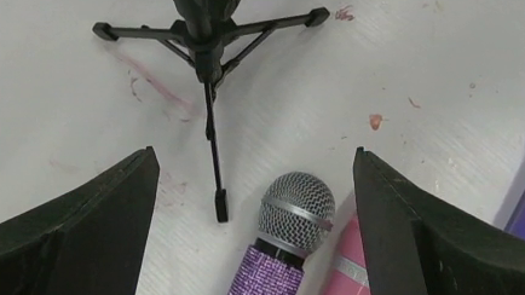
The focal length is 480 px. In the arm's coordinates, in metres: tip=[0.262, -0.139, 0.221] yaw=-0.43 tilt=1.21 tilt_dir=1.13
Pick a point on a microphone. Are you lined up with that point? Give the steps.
Microphone: at (298, 203)
Where the gripper would land if lowered straight down: (258, 217)
Gap right in the image: about 0.026 m
Gap up in the image: about 0.008 m
Image right, in the arm's axes = (cos(yaw), sin(yaw)) = (cos(-0.43), sin(-0.43)) = (0.909, -0.417)
Image up, in the arm's axes = (-sin(yaw), cos(yaw)) = (0.417, 0.909)
Move = gap right * image right + gap up * image up = 0.026 * (0.909, -0.417) + 0.008 * (0.417, 0.909) = (0.027, -0.004) m
Target = tip + move = (0.262, -0.139) + (0.027, -0.004) = (0.289, -0.143) m
Distance to move = sqrt(0.027^2 + (-0.004)^2) = 0.027 m
Lined up (within 0.02 m)? 0.027 >= 0.02, so no
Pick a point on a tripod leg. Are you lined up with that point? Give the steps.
Tripod leg: at (221, 209)
Where the gripper would land if lowered straight down: (258, 217)
Gap right in the image: about -0.026 m
Gap up in the image: about 0.008 m
Image right, in the arm's axes = (cos(yaw), sin(yaw)) = (cos(-0.43), sin(-0.43)) = (0.909, -0.417)
Image up, in the arm's axes = (-sin(yaw), cos(yaw)) = (0.417, 0.909)
Move = gap right * image right + gap up * image up = -0.026 * (0.909, -0.417) + 0.008 * (0.417, 0.909) = (-0.020, 0.018) m
Target = tip + move = (0.262, -0.139) + (-0.020, 0.018) = (0.242, -0.121) m
Distance to move = sqrt((-0.020)^2 + 0.018^2) = 0.027 m
Lined up (within 0.02 m)? 0.027 >= 0.02, so no
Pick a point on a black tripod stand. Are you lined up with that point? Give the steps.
Black tripod stand: at (197, 38)
Where the gripper would land if lowered straight down: (258, 217)
Gap right in the image: about -0.036 m
Gap up in the image: about 0.099 m
Image right, in the arm's axes = (cos(yaw), sin(yaw)) = (cos(-0.43), sin(-0.43)) = (0.909, -0.417)
Image up, in the arm's axes = (-sin(yaw), cos(yaw)) = (0.417, 0.909)
Move = gap right * image right + gap up * image up = -0.036 * (0.909, -0.417) + 0.099 * (0.417, 0.909) = (0.009, 0.105) m
Target = tip + move = (0.262, -0.139) + (0.009, 0.105) = (0.271, -0.034) m
Distance to move = sqrt(0.009^2 + 0.105^2) = 0.105 m
Lined up (within 0.02 m)? 0.105 >= 0.02, so no
